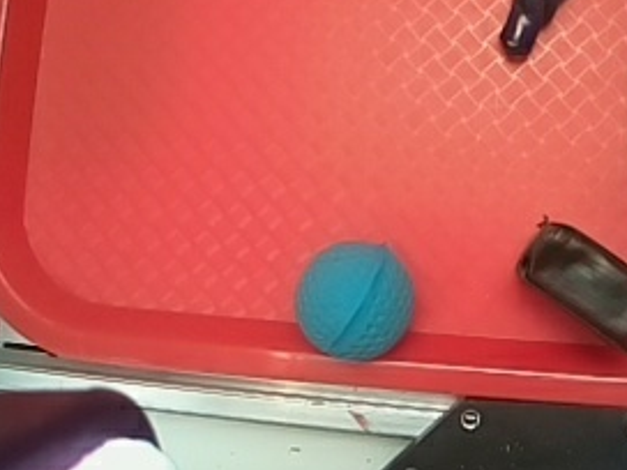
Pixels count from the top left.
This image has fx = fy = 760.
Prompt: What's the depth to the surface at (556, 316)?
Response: Depth: 275mm.

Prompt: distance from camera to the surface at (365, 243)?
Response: That's 290mm.

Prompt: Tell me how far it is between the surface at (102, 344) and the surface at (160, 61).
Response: Around 110mm.

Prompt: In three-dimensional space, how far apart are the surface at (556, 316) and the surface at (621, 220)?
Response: roughly 43mm

